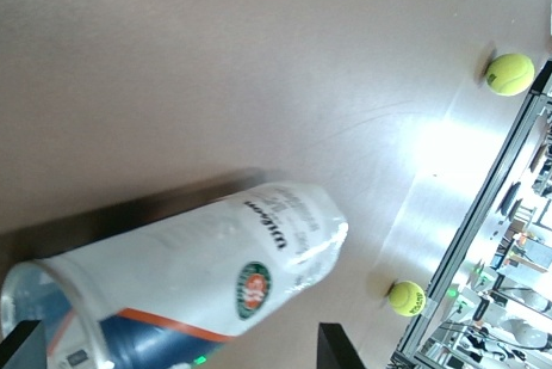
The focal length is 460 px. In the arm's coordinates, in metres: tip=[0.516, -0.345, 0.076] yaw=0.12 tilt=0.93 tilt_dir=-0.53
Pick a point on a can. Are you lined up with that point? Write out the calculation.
Can: at (184, 294)
Going straight down, the gripper lands at: (131, 307)
Offset right in the image ≈ 0.024 m
Offset up in the image ≈ -0.011 m, after correcting for the viewing angle (in raw pixels, the point is above the landing spot)
Image right, in the arm's axes = (cos(yaw), sin(yaw)) = (cos(0.12), sin(0.12)) = (0.993, 0.120)
Image up, in the arm's axes = (-sin(yaw), cos(yaw)) = (-0.120, 0.993)
Move = offset right * image right + offset up * image up = 0.024 * (0.993, 0.120) + (-0.011) * (-0.120, 0.993) = (0.025, -0.008) m
Goal = tip + move = (0.516, -0.345) + (0.025, -0.008) = (0.541, -0.353) m
Length of the move = sqrt(0.025^2 + (-0.008)^2) = 0.026 m
Lined up (within 0.02 m)? 0.026 >= 0.02, so no
